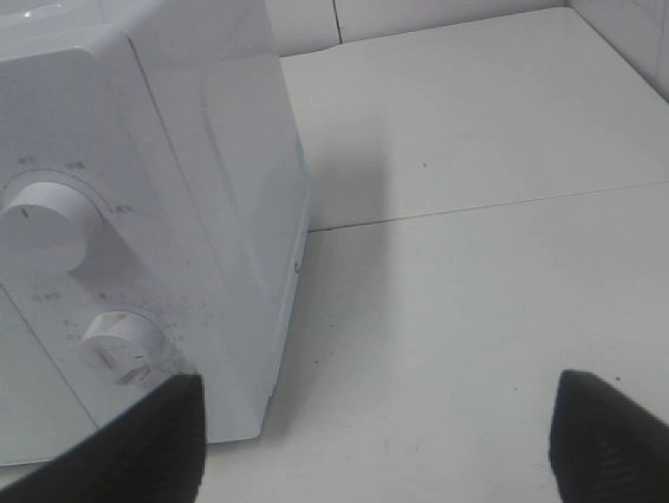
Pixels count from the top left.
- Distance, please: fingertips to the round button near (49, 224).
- 19.3 centimeters.
